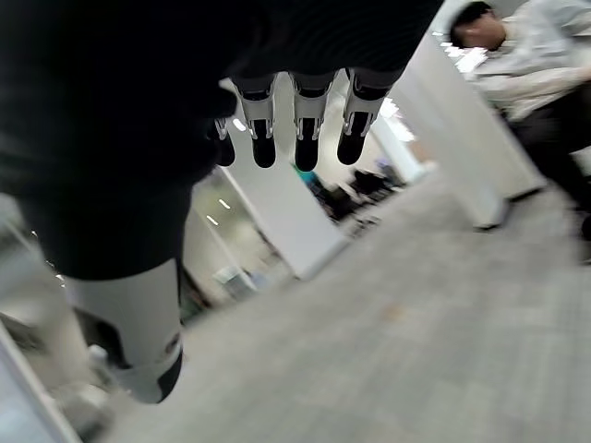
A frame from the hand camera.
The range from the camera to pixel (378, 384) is 113 centimeters.
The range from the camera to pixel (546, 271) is 112 centimeters.
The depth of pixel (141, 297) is 8 centimeters.
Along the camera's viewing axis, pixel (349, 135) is 17 centimeters out.
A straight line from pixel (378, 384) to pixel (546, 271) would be 79 centimeters long.
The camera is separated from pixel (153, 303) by 8 centimeters.
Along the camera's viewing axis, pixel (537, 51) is 120 centimeters out.
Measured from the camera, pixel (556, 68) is 117 centimeters away.
